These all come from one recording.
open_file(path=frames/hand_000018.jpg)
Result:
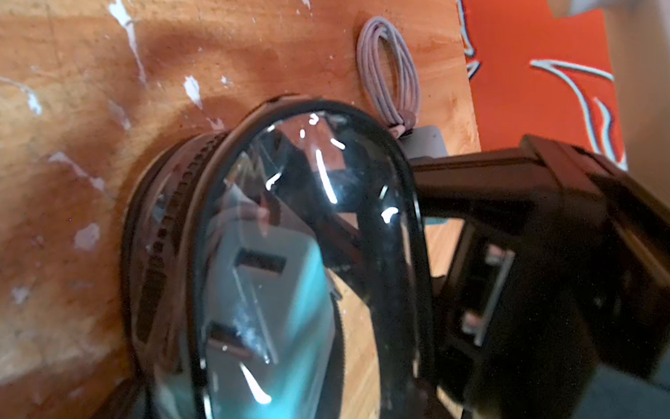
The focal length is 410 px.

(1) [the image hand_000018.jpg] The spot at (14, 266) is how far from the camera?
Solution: Approx. 74 millimetres
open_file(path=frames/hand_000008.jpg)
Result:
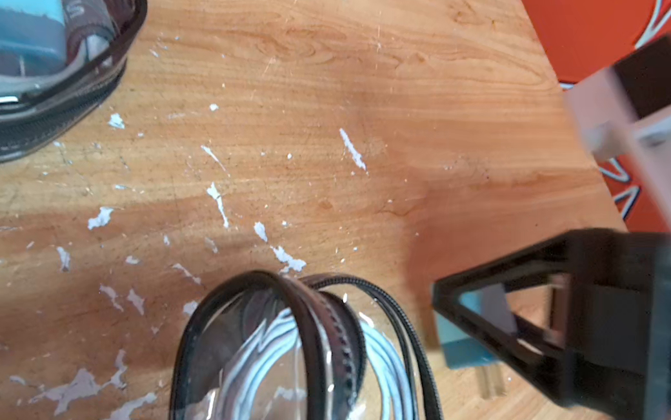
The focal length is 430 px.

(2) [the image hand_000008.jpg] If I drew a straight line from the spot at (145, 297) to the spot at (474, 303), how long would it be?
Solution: Approx. 164 millimetres
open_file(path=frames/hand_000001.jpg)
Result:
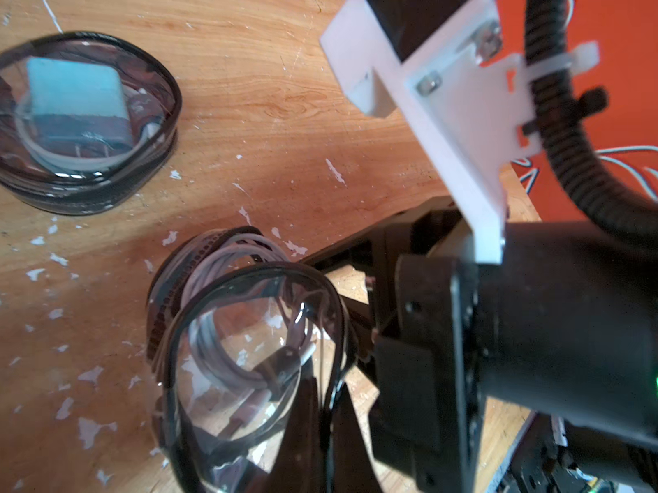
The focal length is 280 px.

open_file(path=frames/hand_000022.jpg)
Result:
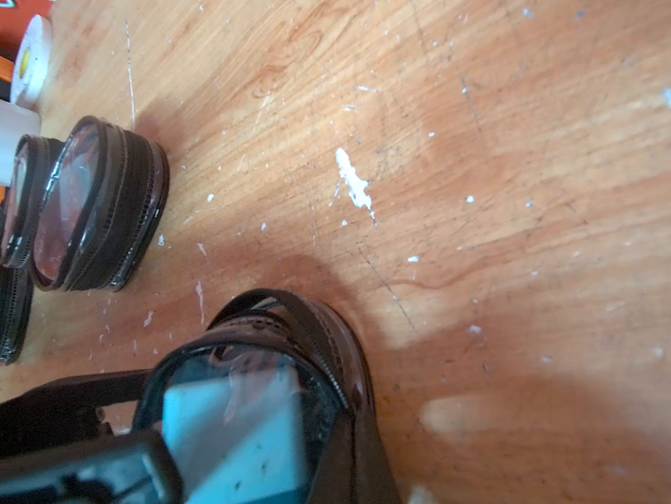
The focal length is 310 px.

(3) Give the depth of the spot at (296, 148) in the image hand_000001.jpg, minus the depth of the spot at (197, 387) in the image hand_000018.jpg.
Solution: 181 millimetres
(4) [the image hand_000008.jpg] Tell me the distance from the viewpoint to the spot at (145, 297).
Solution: Approx. 170 millimetres
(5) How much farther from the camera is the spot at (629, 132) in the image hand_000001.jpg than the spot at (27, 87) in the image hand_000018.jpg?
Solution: 342 millimetres
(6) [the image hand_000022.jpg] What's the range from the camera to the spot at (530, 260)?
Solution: Approx. 81 millimetres
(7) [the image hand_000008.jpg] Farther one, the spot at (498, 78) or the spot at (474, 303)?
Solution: The spot at (498, 78)
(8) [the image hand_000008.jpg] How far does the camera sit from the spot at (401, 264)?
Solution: Approx. 266 millimetres
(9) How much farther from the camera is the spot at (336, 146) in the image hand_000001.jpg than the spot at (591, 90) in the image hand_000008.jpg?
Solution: 53 millimetres
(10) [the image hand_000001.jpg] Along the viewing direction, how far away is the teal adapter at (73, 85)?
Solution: Approx. 151 millimetres
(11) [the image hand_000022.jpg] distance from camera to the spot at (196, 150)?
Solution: Approx. 187 millimetres
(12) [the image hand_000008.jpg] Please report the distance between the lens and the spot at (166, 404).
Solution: Approx. 159 millimetres
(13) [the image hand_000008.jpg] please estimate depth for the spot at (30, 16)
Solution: Approx. 152 millimetres
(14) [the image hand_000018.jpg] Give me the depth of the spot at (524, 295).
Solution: Approx. 132 millimetres
